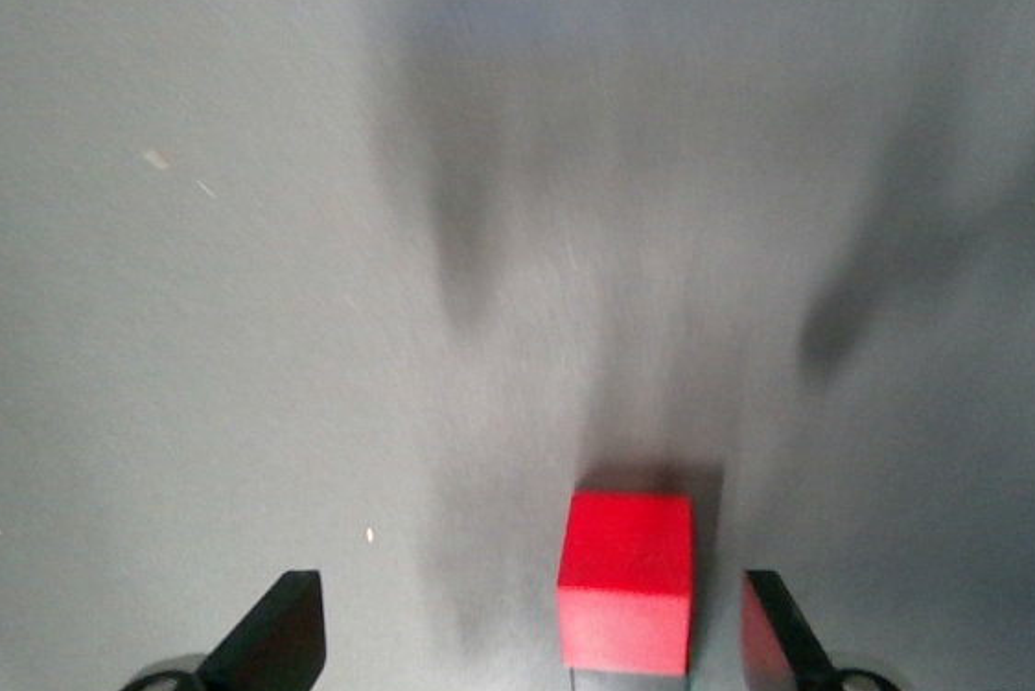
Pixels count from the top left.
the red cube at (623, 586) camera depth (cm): 17.8
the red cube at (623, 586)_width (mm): 33
